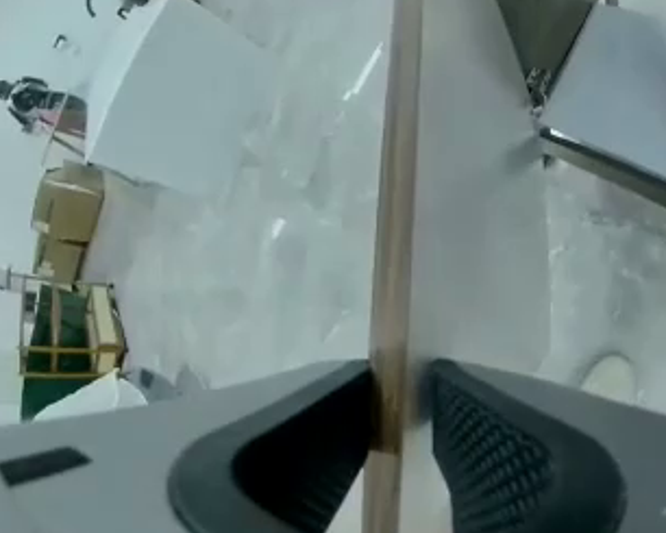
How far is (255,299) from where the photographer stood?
125.6 centimetres

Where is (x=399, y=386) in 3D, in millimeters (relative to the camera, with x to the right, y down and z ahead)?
(21, 40, 108)

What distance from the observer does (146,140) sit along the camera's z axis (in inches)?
49.67

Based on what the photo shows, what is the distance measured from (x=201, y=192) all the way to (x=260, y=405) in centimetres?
161.6

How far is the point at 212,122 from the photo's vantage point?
4.462 feet

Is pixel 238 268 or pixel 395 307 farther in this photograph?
pixel 238 268

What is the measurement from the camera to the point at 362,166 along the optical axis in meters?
0.973

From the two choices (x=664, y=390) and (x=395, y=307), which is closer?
(x=395, y=307)

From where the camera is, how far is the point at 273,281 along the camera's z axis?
119.4 centimetres

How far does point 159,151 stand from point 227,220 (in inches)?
16.26

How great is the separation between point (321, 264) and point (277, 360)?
373mm

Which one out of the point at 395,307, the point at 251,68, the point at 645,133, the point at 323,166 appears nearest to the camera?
the point at 395,307

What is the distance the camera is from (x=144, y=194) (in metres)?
2.279

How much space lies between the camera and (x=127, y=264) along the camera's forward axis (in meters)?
2.346

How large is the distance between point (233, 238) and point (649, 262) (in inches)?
54.78

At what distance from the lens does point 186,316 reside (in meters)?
1.619

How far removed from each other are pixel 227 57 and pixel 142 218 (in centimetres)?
143.9

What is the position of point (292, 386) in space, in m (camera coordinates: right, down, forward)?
(-0.012, 0.035, 0.099)

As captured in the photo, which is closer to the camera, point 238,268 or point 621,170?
point 621,170

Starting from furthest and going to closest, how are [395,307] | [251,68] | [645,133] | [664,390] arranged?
[251,68] → [664,390] → [645,133] → [395,307]

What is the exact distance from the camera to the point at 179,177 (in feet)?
4.712

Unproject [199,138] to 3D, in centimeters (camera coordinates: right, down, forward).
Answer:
(-60.4, -53.7, 137.2)

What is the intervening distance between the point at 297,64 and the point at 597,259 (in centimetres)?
135.1
